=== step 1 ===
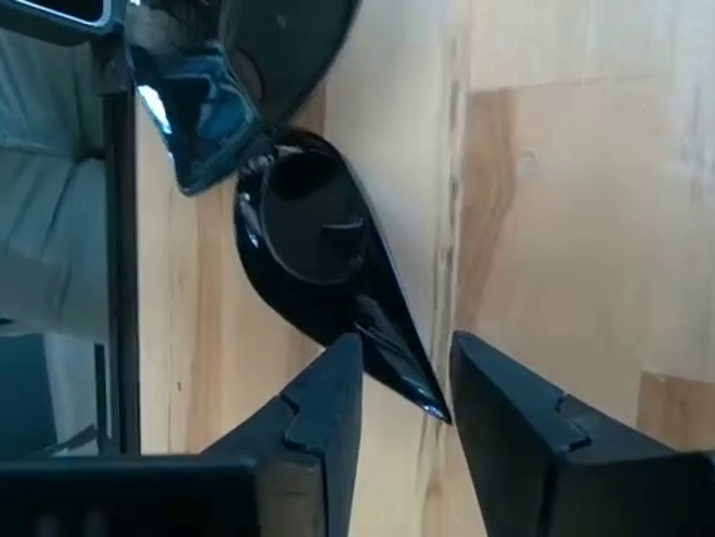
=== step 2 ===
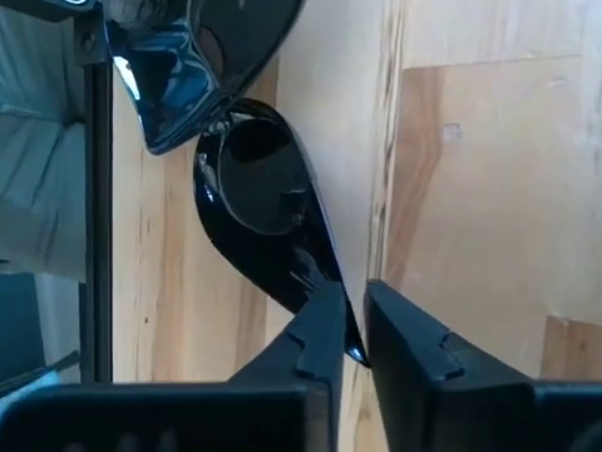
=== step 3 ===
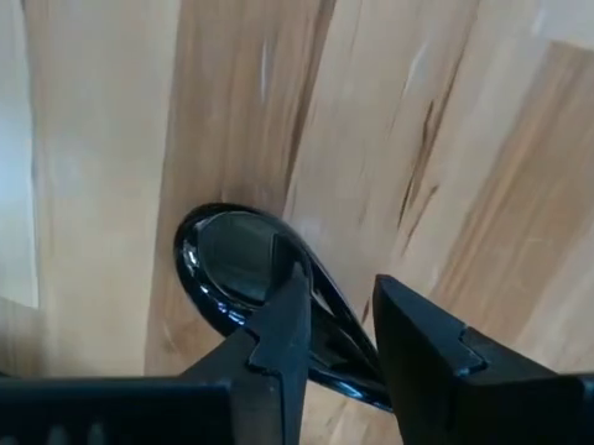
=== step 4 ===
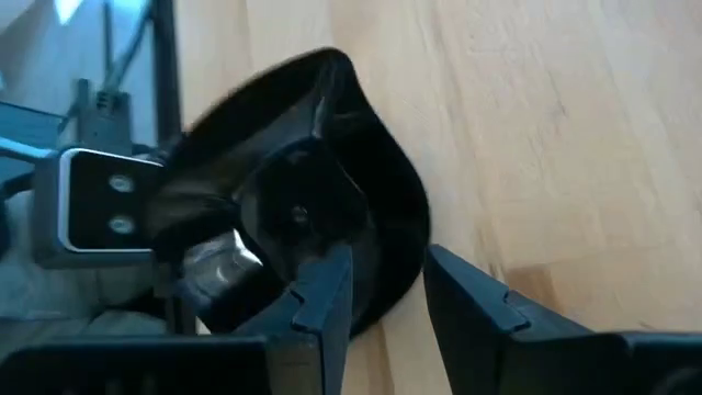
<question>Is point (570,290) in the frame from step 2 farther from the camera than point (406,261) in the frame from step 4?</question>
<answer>no</answer>
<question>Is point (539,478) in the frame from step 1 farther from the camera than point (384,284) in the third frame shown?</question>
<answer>no</answer>
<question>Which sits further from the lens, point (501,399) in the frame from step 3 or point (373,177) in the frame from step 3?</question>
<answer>point (373,177) in the frame from step 3</answer>
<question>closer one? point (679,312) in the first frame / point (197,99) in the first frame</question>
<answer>point (679,312) in the first frame</answer>
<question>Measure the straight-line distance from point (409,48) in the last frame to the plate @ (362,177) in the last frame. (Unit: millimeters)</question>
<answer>57mm</answer>
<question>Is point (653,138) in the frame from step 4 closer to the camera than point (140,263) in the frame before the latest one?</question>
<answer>yes</answer>
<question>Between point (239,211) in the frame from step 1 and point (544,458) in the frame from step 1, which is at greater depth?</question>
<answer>point (239,211) in the frame from step 1</answer>
